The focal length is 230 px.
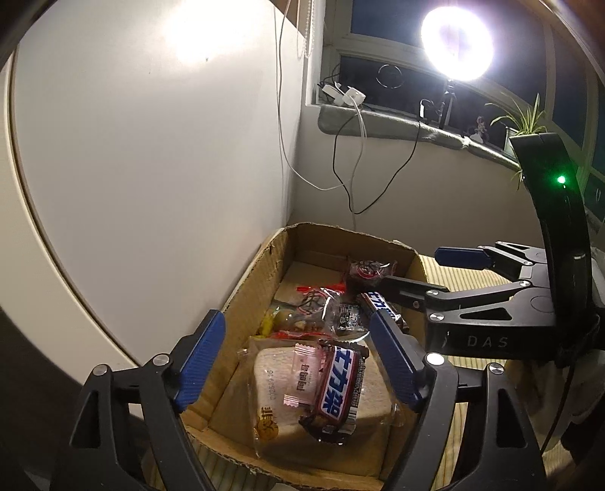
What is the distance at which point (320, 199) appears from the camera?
68.0 cm

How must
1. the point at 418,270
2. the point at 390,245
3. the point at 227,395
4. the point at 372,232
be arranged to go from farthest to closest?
the point at 372,232 > the point at 390,245 > the point at 418,270 > the point at 227,395

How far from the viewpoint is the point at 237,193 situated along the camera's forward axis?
29.3 cm

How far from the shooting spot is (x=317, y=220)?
2.374 feet

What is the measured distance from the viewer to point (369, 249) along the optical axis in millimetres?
283

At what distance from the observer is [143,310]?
145 mm

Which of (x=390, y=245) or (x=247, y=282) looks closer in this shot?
(x=247, y=282)

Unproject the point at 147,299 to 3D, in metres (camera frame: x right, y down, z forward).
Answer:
(-0.117, 0.037, 0.149)

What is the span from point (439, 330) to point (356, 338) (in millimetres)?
117

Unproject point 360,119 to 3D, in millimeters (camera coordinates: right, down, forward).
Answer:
(156, -330, 502)

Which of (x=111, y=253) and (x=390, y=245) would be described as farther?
(x=390, y=245)

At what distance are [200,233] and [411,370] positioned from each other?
0.711 ft

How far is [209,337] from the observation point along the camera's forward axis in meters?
0.090

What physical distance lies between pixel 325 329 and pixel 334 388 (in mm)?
69

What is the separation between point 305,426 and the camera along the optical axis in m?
0.116

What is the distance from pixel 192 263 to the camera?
21.5 centimetres

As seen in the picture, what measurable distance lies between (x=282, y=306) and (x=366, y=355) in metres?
0.122

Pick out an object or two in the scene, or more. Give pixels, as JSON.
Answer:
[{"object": "potted plant", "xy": [523, 125]}, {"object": "dark window", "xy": [392, 24]}]
